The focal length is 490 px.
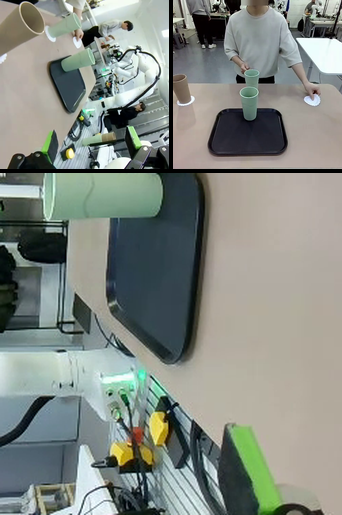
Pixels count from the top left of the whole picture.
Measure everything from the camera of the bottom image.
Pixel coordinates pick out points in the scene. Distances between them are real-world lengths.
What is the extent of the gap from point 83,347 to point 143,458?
3.455 meters

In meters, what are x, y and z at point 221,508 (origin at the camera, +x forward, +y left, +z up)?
(0.805, -0.093, -0.279)

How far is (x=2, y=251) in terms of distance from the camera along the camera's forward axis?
4086 mm

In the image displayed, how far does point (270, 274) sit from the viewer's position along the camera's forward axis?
18.05 inches

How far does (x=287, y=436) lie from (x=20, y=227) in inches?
164.43

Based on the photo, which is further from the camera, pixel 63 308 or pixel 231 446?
pixel 63 308

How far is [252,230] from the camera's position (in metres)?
0.480

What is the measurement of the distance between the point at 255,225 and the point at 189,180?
146mm

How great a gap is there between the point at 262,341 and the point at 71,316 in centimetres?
440.3

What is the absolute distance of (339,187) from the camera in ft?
1.190

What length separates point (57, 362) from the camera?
3.644 feet

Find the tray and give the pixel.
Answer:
[160, 267]

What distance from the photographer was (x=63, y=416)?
4.747 m

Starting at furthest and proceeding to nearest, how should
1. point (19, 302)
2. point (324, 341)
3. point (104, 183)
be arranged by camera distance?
point (19, 302)
point (104, 183)
point (324, 341)

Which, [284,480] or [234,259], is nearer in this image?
[284,480]

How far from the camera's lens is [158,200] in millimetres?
670

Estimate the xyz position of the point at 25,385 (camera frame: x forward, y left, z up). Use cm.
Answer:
(106.0, 32.3, -9.5)

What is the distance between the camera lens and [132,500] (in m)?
1.089
